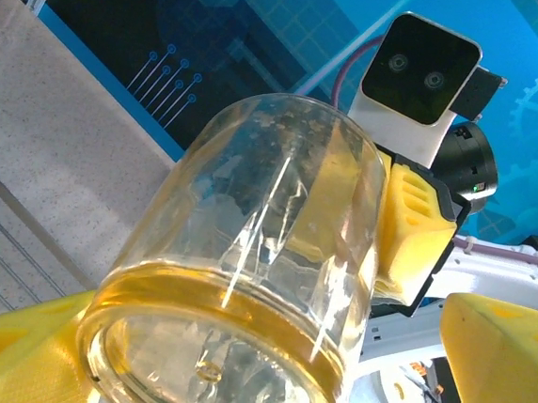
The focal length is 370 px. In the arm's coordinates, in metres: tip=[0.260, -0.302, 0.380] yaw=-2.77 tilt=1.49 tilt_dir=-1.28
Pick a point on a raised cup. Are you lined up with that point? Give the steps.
Raised cup: at (245, 234)
Going straight down, the gripper lands: below the picture
Error right in the picture: about -0.025 m
Error up in the picture: about -0.002 m
Picture right, in the arm's axes = (cos(yaw), sin(yaw)) = (cos(-2.77), sin(-2.77)) = (-0.932, -0.363)
Picture up, in the arm's axes = (-sin(yaw), cos(yaw)) = (0.363, -0.932)
Move = error right * picture right + error up * picture up = -0.025 * (-0.932, -0.363) + (-0.002) * (0.363, -0.932) = (0.023, 0.011) m
New position = tip + move = (0.260, -0.302) + (0.023, 0.011) = (0.283, -0.291) m
Distance to move = sqrt(0.023^2 + 0.011^2) = 0.025 m
Lined up (within 0.02 m)? 0.025 >= 0.02, so no
